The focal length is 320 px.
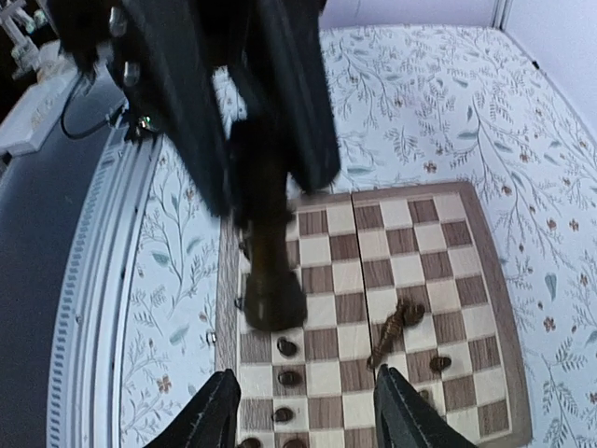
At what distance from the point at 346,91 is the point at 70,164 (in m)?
0.512

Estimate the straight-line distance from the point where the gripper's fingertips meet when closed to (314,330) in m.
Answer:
0.184

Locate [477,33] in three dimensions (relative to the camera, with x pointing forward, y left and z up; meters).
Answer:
(0.536, -0.386, 0.411)

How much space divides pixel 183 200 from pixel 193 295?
5.26 inches

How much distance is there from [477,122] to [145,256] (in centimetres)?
49.1

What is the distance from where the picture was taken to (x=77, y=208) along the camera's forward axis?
423 millimetres

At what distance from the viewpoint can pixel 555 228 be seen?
305 millimetres

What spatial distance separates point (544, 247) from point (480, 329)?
0.482 feet

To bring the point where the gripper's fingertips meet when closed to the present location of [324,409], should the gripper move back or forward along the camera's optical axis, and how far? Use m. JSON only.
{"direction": "forward", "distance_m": 0.142}

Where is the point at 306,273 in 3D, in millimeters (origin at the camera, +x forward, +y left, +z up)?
(300, -6, -50)

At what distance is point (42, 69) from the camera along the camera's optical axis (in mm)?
675

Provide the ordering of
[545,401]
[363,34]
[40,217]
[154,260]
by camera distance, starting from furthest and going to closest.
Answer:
[363,34], [40,217], [154,260], [545,401]

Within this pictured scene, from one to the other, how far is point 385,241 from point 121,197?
1.214 feet

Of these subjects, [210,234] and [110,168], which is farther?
[110,168]

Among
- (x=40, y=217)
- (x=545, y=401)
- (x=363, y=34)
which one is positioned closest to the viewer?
(x=545, y=401)

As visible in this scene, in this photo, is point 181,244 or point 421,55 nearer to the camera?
point 181,244

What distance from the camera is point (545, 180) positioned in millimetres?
339

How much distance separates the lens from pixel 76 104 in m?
0.601

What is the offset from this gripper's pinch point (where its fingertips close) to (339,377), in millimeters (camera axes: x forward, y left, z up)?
(154, -32, -80)

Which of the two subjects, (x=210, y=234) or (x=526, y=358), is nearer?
(x=526, y=358)

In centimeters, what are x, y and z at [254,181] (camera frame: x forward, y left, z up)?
(5.9, 0.9, 0.7)

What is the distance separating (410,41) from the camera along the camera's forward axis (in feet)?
1.727

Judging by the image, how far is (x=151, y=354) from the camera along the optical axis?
301mm

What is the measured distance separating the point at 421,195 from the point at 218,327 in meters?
0.247

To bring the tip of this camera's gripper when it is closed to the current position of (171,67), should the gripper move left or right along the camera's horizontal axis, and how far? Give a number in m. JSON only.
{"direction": "left", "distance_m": 0.025}

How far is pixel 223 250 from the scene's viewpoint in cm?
32.6

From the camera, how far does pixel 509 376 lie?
22.0 centimetres
